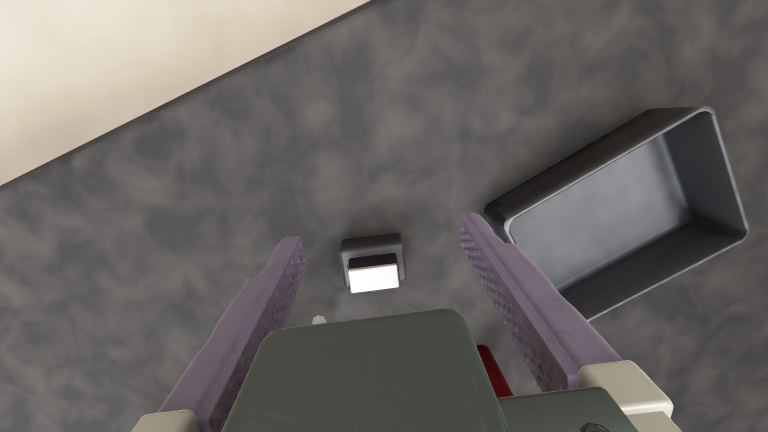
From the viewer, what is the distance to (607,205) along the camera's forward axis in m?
0.32

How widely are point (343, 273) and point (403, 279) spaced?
5.6 centimetres

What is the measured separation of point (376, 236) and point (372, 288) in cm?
5.8

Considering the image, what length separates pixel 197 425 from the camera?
7.3 centimetres

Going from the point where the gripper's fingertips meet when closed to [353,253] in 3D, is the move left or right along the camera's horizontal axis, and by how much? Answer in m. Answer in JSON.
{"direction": "left", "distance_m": 0.026}

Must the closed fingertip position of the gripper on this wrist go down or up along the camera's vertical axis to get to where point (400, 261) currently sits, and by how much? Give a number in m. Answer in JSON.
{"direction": "down", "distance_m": 0.029}

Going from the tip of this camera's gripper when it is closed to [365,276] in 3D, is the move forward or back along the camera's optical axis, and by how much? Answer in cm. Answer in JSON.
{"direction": "forward", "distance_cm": 10.1}

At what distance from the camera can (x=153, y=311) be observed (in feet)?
1.10

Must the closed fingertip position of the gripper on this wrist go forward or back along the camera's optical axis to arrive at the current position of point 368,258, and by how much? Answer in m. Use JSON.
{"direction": "forward", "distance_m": 0.115}

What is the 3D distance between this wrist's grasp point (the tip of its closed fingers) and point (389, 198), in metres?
0.15

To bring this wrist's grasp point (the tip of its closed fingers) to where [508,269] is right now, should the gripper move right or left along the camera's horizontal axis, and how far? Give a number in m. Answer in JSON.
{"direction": "right", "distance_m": 0.044}

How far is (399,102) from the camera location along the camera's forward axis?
0.29 metres

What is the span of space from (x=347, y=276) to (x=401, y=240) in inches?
2.39

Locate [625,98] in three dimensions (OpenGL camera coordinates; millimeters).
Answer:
(220, 107, -293)

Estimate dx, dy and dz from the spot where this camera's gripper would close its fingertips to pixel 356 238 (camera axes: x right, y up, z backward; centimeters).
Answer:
(-2.5, -1.0, -14.5)

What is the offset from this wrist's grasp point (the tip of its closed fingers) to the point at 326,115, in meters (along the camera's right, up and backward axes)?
(-0.050, 0.102, -0.119)

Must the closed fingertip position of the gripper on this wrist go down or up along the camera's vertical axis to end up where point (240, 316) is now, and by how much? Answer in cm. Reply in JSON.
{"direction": "down", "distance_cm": 2.1}

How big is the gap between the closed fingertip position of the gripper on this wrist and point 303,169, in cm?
16.1

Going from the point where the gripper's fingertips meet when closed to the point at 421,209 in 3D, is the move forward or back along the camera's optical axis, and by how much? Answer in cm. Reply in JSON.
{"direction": "forward", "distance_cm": 14.7}

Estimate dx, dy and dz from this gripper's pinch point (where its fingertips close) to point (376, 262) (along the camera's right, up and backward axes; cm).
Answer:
(-0.5, -2.7, -10.5)
